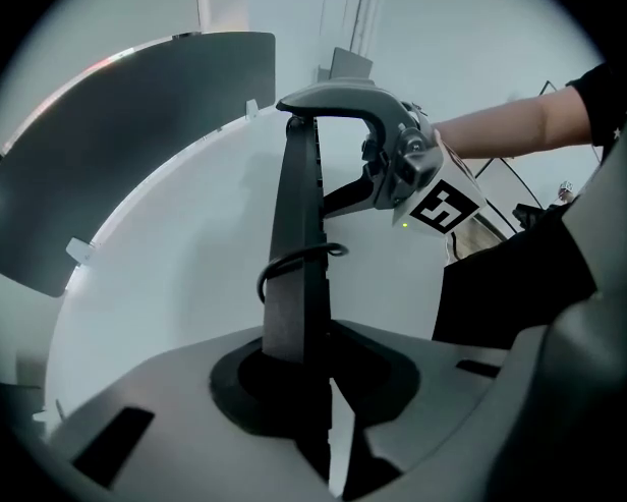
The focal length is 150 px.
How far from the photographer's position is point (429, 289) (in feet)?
0.615

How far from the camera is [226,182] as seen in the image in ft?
0.735

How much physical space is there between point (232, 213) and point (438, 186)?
242 mm

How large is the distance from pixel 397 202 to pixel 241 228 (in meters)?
0.194

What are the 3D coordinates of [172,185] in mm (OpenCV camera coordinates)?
(-262, -120, 210)

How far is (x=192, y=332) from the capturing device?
0.429 ft

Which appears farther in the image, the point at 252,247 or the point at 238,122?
the point at 238,122

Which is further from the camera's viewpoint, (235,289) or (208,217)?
(208,217)

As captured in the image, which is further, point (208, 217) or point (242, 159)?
point (242, 159)

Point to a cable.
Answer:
(296, 254)

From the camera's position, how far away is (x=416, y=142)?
0.095 metres

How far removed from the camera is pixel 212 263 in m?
0.167

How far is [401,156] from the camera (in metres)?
0.108

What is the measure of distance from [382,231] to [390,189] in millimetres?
80

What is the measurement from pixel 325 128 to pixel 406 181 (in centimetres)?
35.6

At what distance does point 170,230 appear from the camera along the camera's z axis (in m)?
0.175

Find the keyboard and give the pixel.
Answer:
(294, 220)

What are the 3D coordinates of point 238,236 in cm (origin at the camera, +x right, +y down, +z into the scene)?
(-9.7, -1.8, 18.6)

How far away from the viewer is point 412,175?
4.16 inches
